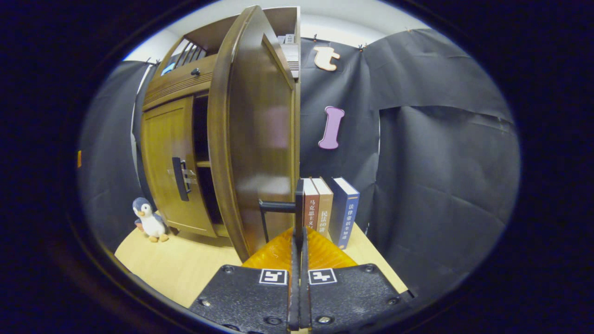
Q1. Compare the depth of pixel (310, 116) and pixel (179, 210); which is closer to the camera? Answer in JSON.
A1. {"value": "pixel (179, 210)"}

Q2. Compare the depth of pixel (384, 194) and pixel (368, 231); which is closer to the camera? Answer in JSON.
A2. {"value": "pixel (384, 194)"}

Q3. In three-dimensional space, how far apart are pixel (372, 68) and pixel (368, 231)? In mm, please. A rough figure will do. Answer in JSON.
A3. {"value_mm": 1388}

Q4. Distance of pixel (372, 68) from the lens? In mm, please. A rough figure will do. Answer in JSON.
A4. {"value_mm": 725}

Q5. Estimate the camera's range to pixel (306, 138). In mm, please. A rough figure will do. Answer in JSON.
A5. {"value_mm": 865}

